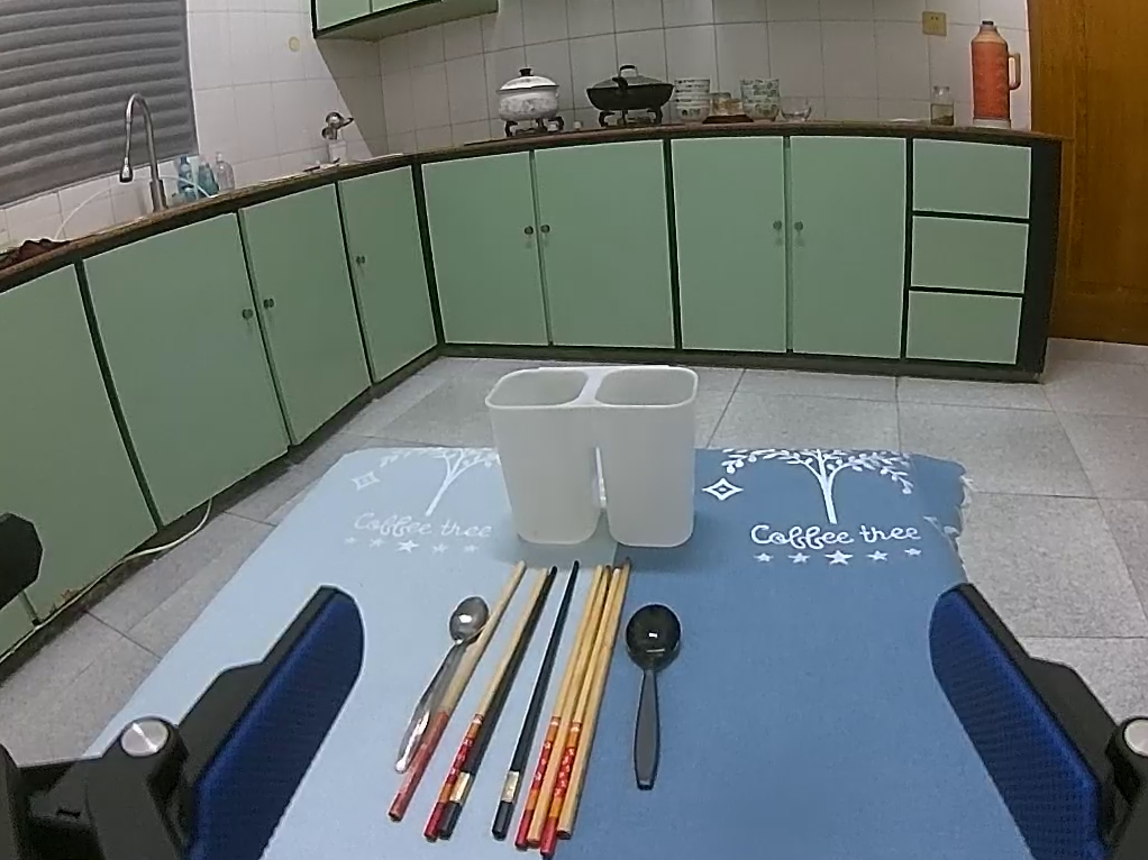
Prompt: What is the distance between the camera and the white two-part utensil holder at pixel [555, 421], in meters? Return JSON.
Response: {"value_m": 0.483}

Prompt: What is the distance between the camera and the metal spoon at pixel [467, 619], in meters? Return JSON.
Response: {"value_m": 0.445}

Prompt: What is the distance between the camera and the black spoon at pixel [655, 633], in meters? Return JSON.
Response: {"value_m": 0.417}

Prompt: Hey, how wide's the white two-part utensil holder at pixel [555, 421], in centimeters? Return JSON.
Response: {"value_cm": 14.4}

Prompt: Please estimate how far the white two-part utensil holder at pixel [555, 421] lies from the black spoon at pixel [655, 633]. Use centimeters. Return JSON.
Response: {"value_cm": 16.3}

